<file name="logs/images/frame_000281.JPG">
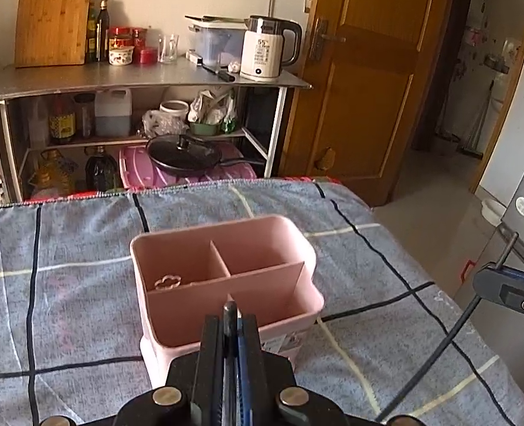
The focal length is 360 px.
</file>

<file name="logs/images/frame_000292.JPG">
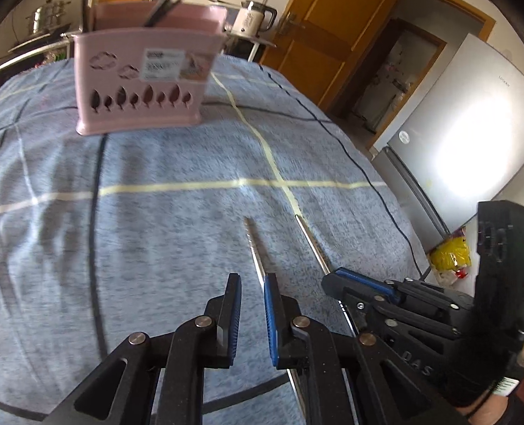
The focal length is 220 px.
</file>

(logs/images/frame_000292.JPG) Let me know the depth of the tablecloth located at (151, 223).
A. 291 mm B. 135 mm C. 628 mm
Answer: B. 135 mm
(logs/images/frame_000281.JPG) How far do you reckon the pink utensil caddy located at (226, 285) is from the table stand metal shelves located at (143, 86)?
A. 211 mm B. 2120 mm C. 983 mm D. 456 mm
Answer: C. 983 mm
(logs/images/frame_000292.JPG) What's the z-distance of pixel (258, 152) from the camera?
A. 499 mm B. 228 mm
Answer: B. 228 mm
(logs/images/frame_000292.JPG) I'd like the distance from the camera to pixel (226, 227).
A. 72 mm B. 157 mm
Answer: B. 157 mm
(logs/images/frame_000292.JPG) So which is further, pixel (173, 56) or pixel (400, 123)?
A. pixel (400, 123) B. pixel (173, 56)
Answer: A. pixel (400, 123)
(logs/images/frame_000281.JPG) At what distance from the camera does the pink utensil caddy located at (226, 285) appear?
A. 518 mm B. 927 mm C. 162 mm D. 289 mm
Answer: D. 289 mm
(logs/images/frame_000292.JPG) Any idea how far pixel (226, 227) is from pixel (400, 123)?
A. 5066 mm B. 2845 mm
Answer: B. 2845 mm
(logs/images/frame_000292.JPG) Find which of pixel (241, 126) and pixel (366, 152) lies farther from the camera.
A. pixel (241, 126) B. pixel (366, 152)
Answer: B. pixel (366, 152)
